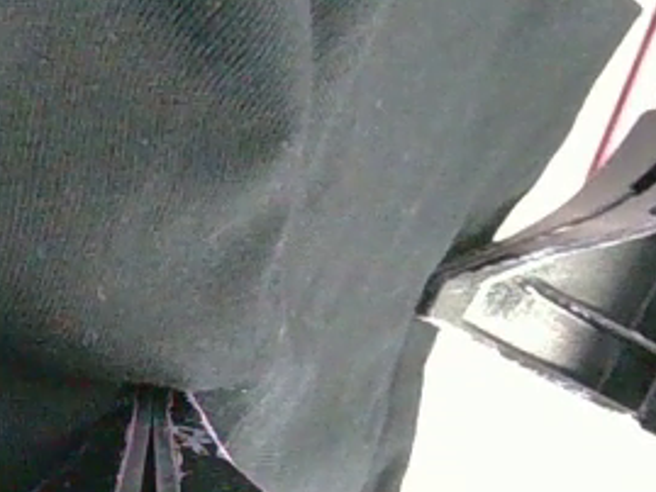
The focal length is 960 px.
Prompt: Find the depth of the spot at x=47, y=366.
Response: Somewhere near 115 millimetres.

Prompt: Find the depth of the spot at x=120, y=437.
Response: Somewhere near 110 millimetres.

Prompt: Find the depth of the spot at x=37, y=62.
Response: Somewhere near 101 millimetres.

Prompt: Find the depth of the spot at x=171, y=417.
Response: Somewhere near 119 millimetres.

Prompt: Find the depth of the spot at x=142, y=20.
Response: Somewhere near 111 millimetres.

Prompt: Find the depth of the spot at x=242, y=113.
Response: Somewhere near 127 millimetres.

